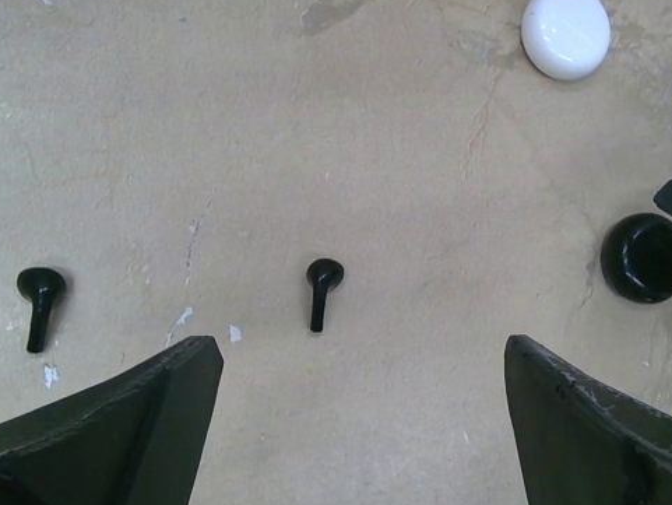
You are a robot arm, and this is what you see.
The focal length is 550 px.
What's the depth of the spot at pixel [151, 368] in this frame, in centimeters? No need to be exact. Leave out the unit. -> 12
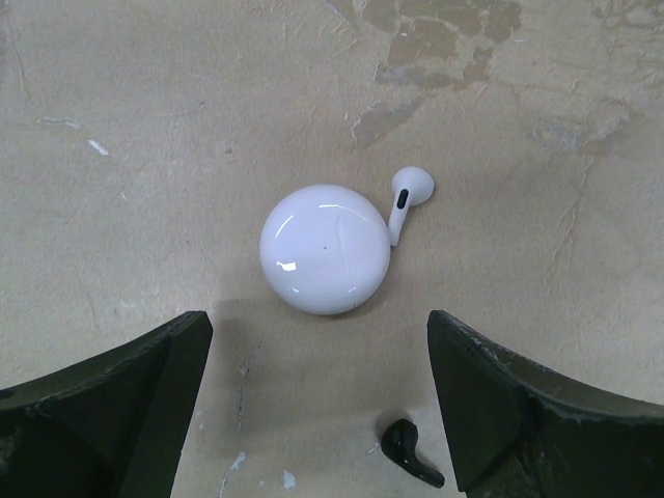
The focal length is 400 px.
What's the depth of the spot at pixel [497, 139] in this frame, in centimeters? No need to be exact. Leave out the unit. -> 17
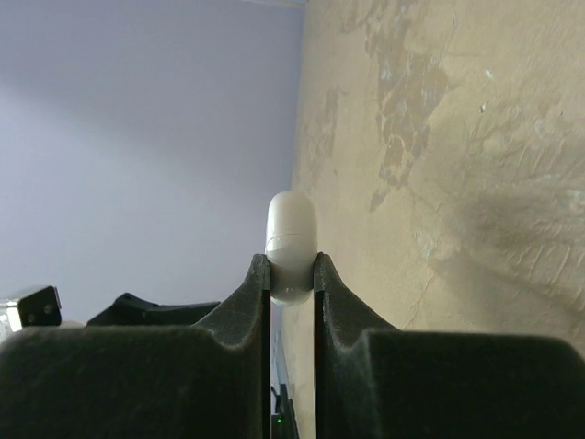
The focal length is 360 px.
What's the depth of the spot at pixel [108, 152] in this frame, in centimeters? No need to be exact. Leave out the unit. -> 78
